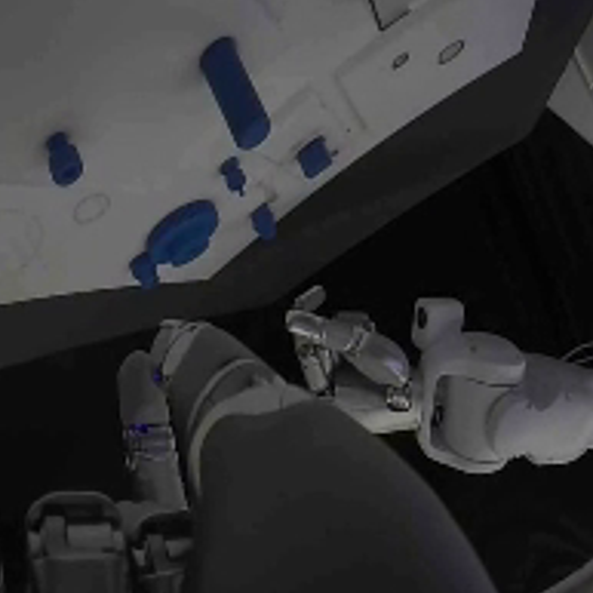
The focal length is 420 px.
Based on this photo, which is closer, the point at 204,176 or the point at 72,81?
the point at 72,81

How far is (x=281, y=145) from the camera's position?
0.301 meters

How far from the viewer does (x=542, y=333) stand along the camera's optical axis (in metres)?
1.206

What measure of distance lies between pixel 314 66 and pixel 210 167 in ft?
0.294

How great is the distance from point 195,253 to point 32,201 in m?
0.165

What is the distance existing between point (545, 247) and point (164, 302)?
1.220m

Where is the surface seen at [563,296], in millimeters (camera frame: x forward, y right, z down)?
(1223, 860, -53)

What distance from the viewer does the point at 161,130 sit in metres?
0.197

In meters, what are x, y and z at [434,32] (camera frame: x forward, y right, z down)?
(0.262, 0.092, -0.145)

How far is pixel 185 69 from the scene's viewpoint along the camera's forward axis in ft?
0.562

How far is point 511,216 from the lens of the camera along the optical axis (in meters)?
1.242

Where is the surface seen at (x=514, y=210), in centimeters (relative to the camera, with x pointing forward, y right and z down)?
(124.5, 68.0, -24.9)

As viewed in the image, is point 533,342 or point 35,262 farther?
point 533,342

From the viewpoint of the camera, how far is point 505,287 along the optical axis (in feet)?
3.986

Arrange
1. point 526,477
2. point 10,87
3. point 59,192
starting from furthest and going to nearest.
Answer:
point 526,477 > point 59,192 > point 10,87

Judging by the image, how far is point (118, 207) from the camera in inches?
10.06

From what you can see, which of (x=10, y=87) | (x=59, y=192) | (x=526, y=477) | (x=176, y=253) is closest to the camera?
(x=10, y=87)

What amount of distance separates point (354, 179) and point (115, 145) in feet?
1.123

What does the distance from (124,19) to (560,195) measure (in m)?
1.473

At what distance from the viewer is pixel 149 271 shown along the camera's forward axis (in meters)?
0.331

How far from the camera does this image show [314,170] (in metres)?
0.339

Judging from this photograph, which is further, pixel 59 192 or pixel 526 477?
pixel 526 477

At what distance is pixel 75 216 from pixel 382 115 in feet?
0.822
